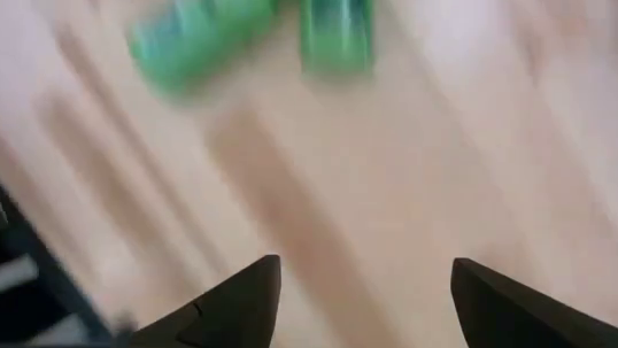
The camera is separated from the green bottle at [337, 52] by 0.198 m.
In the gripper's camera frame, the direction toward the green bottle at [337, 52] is up.
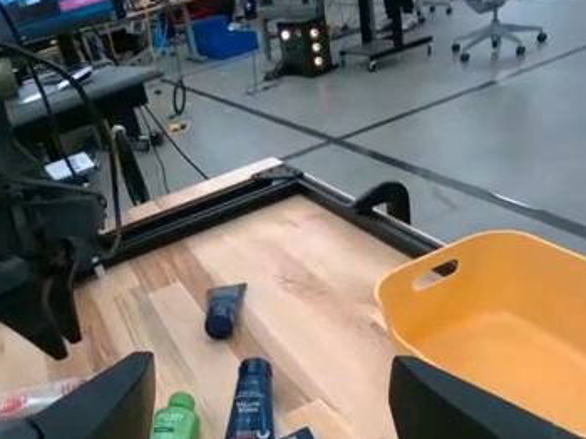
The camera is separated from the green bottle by 0.419 m.
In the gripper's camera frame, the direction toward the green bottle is down.
